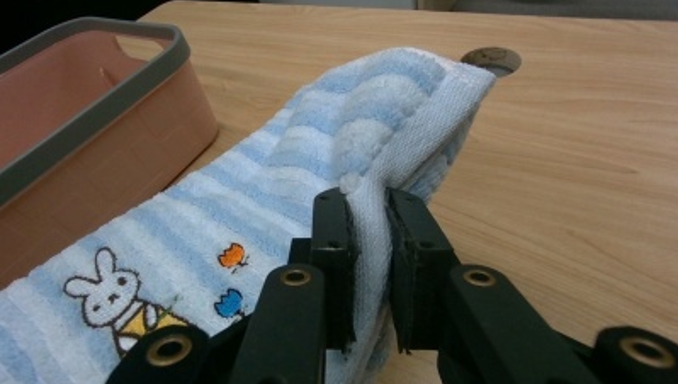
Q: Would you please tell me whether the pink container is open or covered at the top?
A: The pink container is open at the top.
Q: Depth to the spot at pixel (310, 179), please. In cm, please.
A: Roughly 14.3 cm.
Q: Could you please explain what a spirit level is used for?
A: A spirit level is used to check whether a surface is perfectly horizontal or vertical.
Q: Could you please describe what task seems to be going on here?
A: A gripper is grasping a blue and white striped towel on a table, perhaps to move or fold it.
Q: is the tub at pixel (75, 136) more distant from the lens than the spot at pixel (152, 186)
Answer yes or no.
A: No.
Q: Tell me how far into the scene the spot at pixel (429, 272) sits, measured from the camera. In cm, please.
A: Roughly 7.7 cm.
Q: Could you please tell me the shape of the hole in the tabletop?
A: Round
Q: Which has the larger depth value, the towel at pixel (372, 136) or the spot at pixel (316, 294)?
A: The towel at pixel (372, 136).
